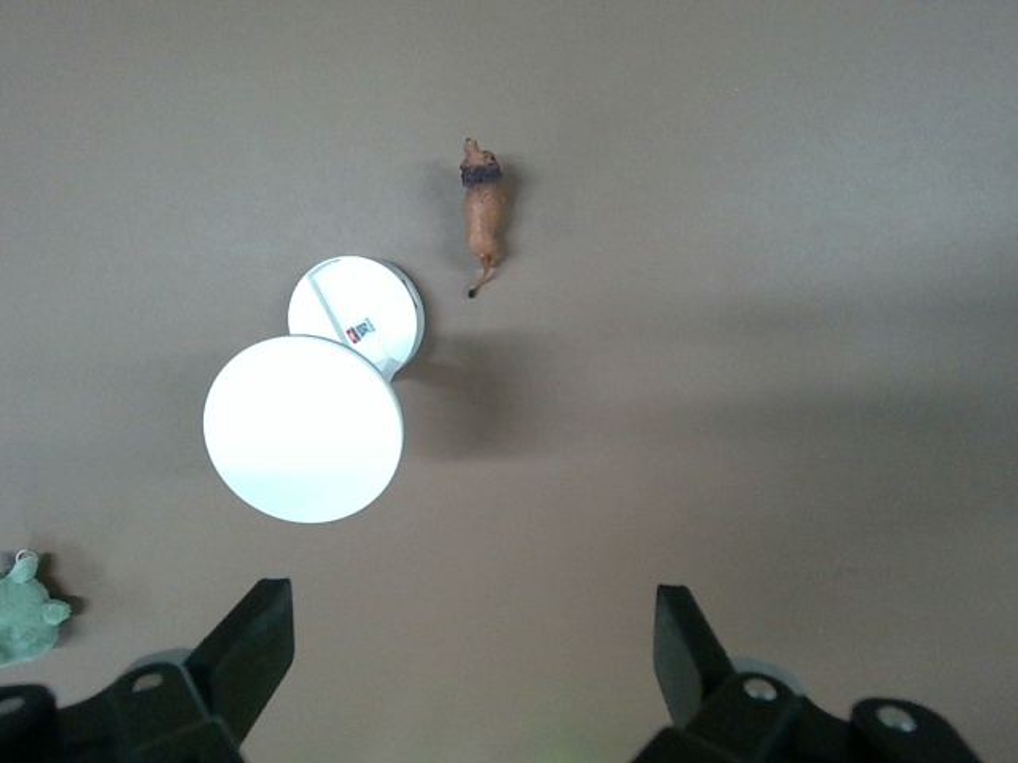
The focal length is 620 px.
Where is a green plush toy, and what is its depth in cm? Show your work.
Pixel: (24, 608)
Endpoints: (35, 552), (35, 657)
Span in the image = 657 - 552 = 105 px
Real span ≈ 10.9 cm
Depth = focal length * real span / span in the image = 620 * 10.9 / 105 = 64.4 cm
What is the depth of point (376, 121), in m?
0.548
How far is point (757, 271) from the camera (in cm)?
55.8
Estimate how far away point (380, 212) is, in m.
0.563
